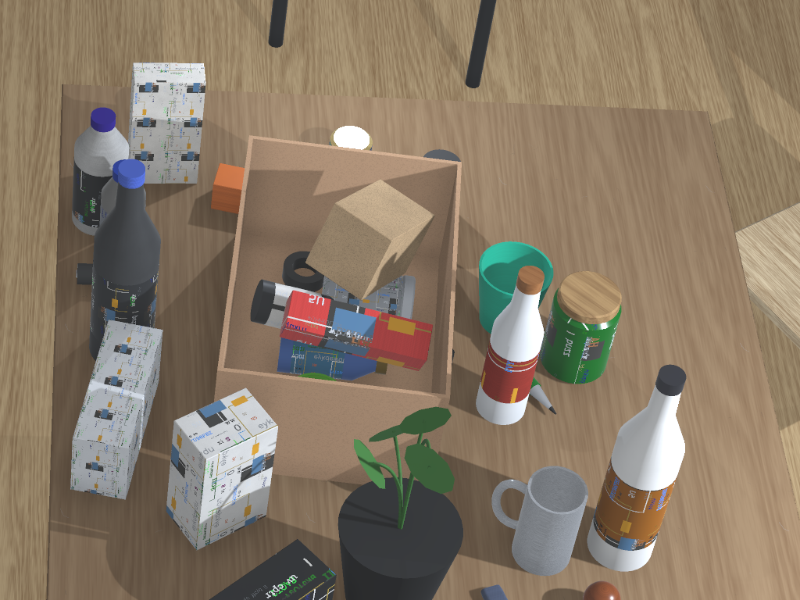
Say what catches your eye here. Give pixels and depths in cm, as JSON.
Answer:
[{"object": "box", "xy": [356, 330], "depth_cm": 285.7}]

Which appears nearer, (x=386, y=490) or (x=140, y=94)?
(x=386, y=490)

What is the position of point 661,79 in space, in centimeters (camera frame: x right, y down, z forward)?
(50.1, -42.3, 473.6)

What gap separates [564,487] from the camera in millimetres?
2789

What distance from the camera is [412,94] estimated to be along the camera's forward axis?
15.154ft

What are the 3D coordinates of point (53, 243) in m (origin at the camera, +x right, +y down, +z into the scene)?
(-0.596, -0.097, 4.251)

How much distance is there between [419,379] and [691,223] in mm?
475

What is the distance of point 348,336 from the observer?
2853 mm

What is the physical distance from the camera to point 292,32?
184.89 inches

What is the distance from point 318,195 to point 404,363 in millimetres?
284

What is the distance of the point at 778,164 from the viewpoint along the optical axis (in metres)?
4.614

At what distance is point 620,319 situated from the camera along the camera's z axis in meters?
3.094

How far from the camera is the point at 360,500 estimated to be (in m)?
2.693

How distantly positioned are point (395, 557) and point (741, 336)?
66.8 centimetres

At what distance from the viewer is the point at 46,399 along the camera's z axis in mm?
4015

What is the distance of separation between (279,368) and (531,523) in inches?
15.00

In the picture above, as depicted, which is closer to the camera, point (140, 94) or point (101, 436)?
point (101, 436)

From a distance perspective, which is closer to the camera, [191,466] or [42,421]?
[191,466]
